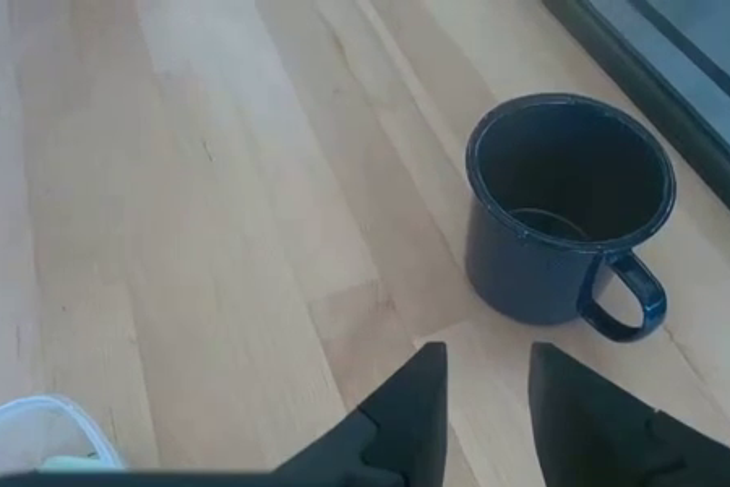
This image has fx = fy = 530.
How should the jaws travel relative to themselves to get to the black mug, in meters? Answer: 0.068 m right, then 0.011 m up, then 0.222 m forward.
